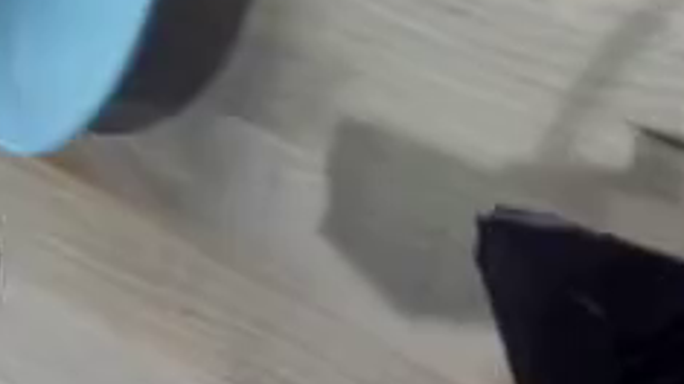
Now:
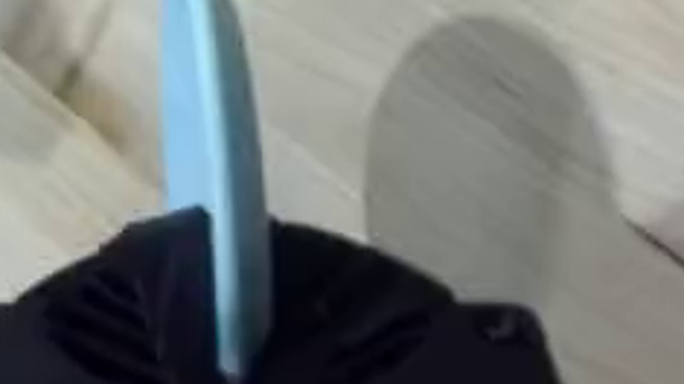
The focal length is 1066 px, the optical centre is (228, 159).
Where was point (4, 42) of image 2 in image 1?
out of view
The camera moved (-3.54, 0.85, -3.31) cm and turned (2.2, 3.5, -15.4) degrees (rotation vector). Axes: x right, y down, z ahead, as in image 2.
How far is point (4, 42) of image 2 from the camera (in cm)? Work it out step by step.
Same point in image 1: out of view, so can't triangulate
Depth by eye ≈ 43.2 cm
